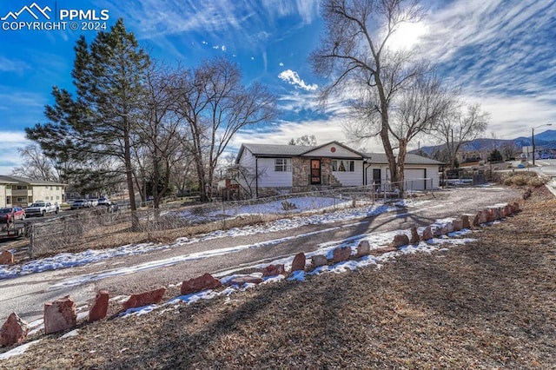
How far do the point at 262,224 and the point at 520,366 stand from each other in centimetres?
806

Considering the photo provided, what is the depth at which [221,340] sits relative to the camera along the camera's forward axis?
258 cm

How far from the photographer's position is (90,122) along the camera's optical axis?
41.8 feet

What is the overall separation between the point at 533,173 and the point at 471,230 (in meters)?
21.0

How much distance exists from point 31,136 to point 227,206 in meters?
9.96

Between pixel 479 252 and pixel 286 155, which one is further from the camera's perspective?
pixel 286 155

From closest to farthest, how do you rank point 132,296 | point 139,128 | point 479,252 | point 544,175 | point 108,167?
1. point 132,296
2. point 479,252
3. point 139,128
4. point 108,167
5. point 544,175

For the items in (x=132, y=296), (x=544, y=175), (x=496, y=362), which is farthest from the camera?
(x=544, y=175)

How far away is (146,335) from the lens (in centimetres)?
275

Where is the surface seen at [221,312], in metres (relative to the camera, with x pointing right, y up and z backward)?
(-0.69, -1.54, -3.17)

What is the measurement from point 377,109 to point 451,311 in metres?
16.2

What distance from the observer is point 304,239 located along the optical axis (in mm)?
7309

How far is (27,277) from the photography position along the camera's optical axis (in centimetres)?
594

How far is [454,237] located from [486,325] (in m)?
3.97

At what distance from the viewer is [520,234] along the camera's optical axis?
596 cm

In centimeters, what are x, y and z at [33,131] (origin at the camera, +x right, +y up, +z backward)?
(-1160, 253, -1241)

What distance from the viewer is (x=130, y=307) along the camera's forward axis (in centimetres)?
350

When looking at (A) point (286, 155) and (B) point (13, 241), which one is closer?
(B) point (13, 241)

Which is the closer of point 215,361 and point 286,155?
point 215,361

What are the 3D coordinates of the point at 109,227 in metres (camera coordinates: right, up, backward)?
(-7.16, -1.79, -11.09)

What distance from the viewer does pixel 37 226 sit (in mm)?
7902

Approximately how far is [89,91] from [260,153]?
35.5 feet

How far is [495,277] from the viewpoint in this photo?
3.86 meters
